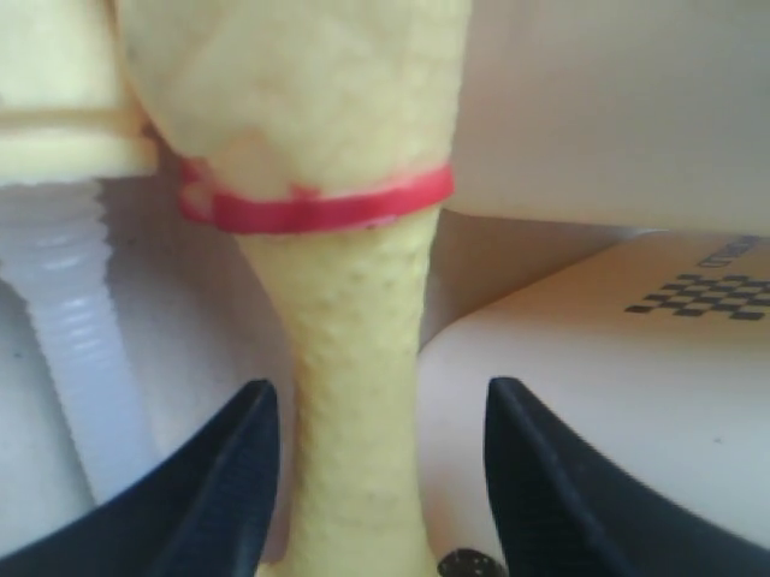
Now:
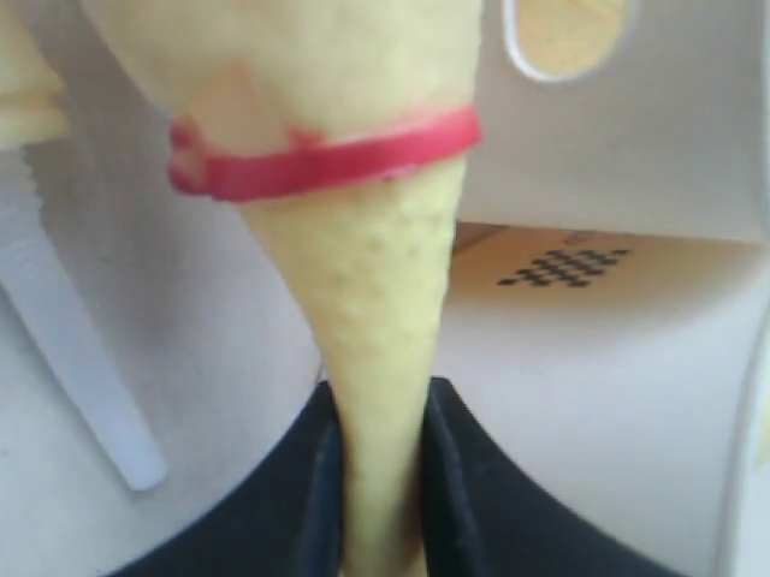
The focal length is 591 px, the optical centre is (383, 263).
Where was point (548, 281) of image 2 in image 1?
[698, 311]
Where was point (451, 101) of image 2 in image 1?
moved
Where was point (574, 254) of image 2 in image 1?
[719, 279]
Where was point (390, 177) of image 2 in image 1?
moved
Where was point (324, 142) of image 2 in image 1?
moved
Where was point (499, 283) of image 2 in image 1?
[628, 310]
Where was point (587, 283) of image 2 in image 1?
[757, 314]
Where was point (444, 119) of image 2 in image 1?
moved
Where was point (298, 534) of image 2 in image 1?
on the gripper
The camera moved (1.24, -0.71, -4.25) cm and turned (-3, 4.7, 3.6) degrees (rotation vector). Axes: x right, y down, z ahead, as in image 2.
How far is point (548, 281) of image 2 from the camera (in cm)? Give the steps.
Same point in image 1: (698, 311)
Lens distortion: small
Without the rotation = (698, 311) rotated by (3, -4.7, -3.6) degrees = (639, 261)
Disparity in x = 639 - 548 = 91 px
Pixels from centre = 639 - 383 = 256 px
Depth = (focal length * move right - pixels from centre * move ahead) / disparity = (591 * 1.24 - 256 * (-4.25)) / 91 = (732.84 - (-1088)) / 91 = 1820.84 / 91 = 20.0 cm
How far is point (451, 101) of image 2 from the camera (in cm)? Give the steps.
Same point in image 1: it moved, so can't triangulate
Depth ≈ 7.7 cm
